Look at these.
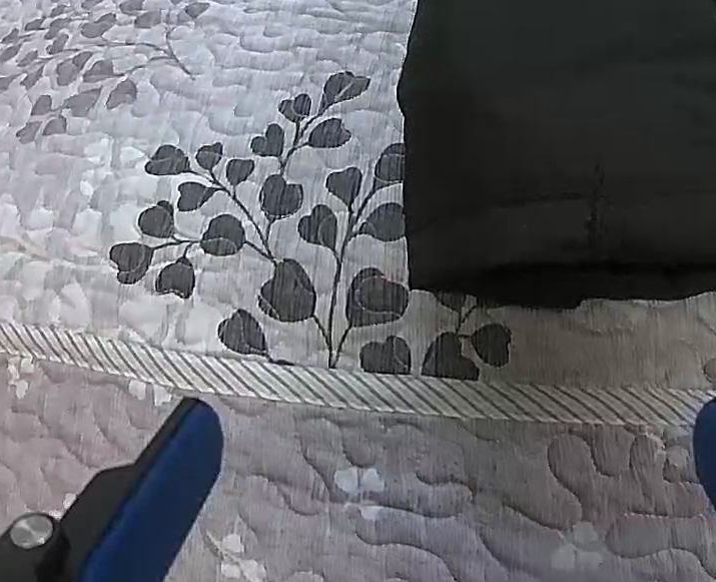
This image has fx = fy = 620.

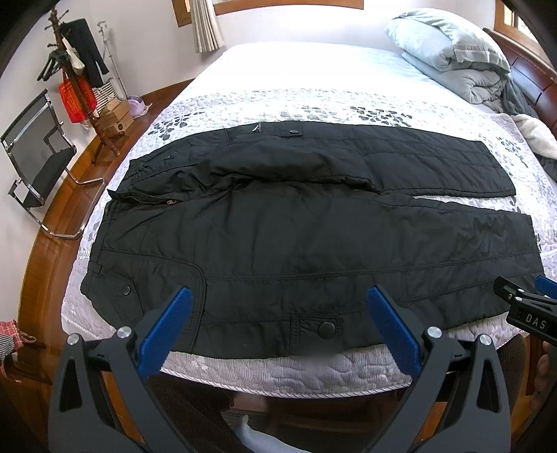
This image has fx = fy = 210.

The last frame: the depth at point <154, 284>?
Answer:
The depth is 252 mm.
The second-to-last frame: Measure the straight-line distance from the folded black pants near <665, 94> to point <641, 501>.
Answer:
Straight line: 166 mm.
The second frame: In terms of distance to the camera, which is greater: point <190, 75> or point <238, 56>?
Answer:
Point <190, 75> sits farther back.
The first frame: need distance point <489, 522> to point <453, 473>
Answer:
It's about 25 mm.
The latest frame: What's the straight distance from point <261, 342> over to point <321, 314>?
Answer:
Estimated: 74 mm.
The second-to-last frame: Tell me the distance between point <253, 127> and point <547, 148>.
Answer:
My estimate is 171 mm.
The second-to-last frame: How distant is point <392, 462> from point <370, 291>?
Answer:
About 76 mm, straight-line.
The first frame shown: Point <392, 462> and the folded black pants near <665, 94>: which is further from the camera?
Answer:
Point <392, 462> is further away.
